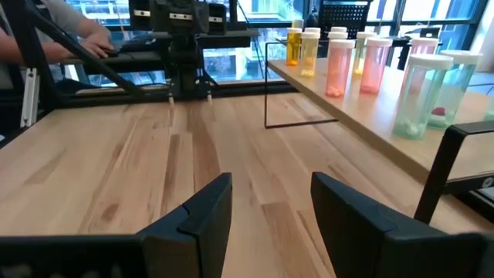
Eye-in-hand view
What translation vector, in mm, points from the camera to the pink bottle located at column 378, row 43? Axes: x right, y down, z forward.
(140, -106, 275)
